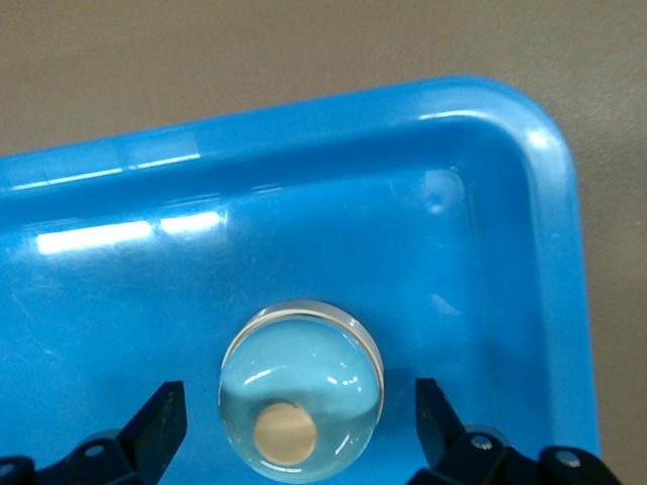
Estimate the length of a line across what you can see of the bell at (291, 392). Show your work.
Real span ≈ 5.8 cm
Opposite edges: (218, 392), (383, 392)
Apparent span = 383 - 218 = 165 px
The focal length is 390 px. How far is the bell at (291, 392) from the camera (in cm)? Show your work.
Distance from the camera = focal length × real span / apparent span = 390 × 5.8 / 165 = 13.7 cm
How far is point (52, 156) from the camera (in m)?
0.13
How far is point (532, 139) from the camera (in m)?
0.12
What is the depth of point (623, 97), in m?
0.14
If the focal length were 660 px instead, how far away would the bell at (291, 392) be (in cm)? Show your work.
Distance from the camera = focal length × real span / apparent span = 660 × 5.8 / 165 = 23.2 cm
